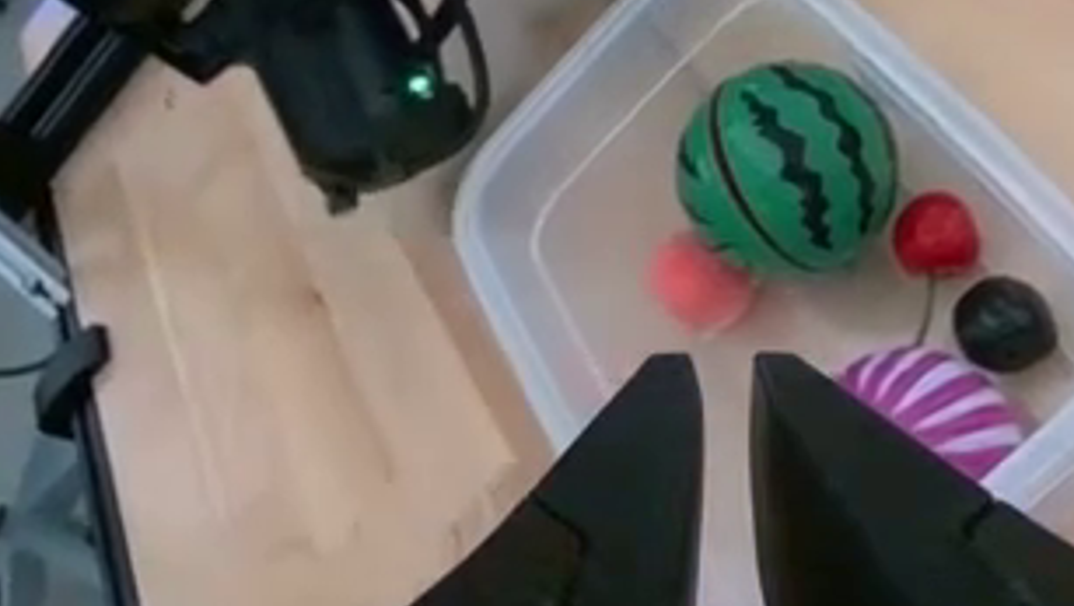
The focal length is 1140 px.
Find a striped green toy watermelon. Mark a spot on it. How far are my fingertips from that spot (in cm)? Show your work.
Where the fingertips would meet: pixel (745, 400), depth ~ 10.9 cm
Striped green toy watermelon: pixel (788, 180), depth ~ 29.4 cm
Forward = object depth - fingertip depth = 29.4 - 10.9 = 18.5 cm
Right of the fingertips ~ 2.9 cm
Down from the fingertips ~ -2.5 cm
Straight-line distance = sqrt(forward**2 + right**2 + down**2) = sqrt(18.5**2 + 2.9**2 + (-2.5)**2) = 18.9 cm
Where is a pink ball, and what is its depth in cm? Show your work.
Location: (701, 288)
Edges: (655, 254), (739, 317)
Size in the image = sqrt((739 - 655)**2 + (317 - 254)**2) = 105 px
Physical size ~ 3.2 cm
Distance from the camera = focal length * physical size / size in the image = 1140 * 3.2 / 105 = 34.7 cm
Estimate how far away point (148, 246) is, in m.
0.599
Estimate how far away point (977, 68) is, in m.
0.344
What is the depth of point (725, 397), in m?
0.350
